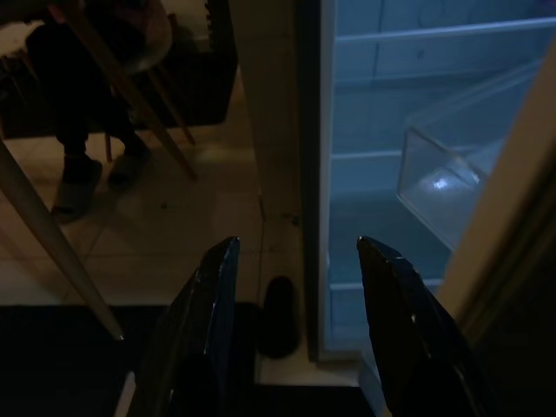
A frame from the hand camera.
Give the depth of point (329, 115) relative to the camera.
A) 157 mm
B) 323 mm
B
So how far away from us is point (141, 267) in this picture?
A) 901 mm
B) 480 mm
A
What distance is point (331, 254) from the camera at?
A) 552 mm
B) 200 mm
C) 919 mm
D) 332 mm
A
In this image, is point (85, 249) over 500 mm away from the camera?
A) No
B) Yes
B
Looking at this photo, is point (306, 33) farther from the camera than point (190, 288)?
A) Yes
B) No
A
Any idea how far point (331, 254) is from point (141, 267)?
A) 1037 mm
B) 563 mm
B
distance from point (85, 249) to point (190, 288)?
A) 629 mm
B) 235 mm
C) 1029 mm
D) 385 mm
C
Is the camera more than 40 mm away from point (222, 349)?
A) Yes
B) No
A
